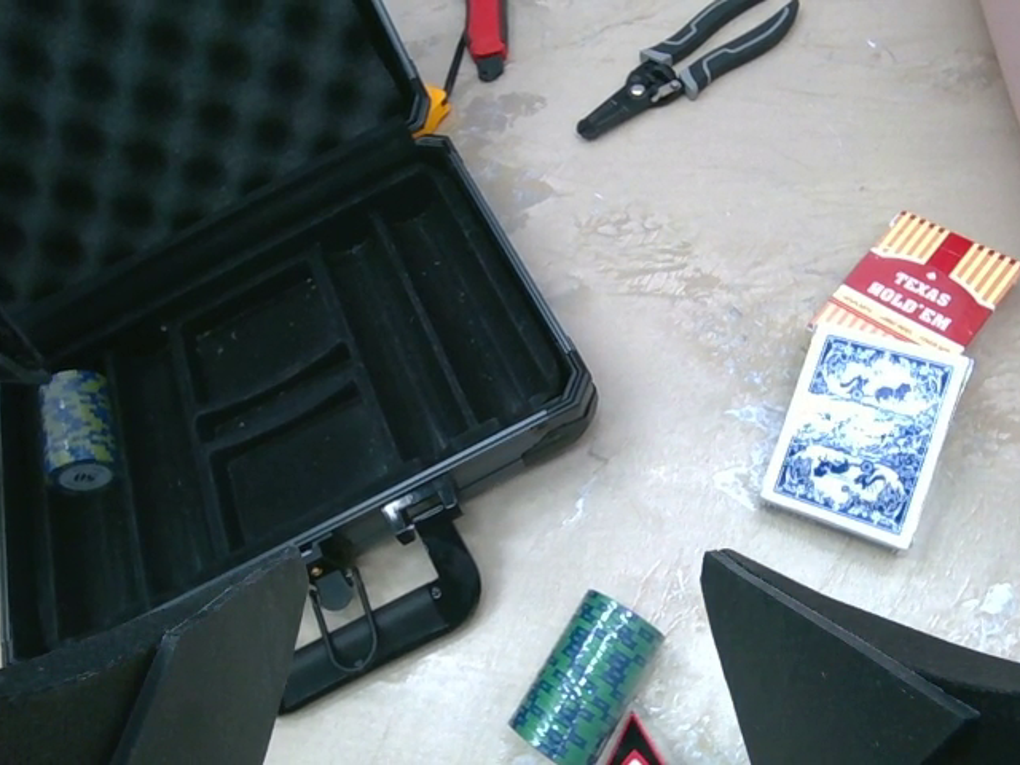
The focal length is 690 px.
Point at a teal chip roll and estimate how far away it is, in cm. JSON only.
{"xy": [588, 676], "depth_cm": 28.7}
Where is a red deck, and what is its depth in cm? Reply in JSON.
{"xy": [926, 287], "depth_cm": 34.5}
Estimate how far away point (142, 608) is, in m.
0.362
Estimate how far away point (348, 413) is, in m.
0.403
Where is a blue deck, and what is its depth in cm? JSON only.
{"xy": [866, 431], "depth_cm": 31.2}
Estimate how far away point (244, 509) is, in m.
0.389
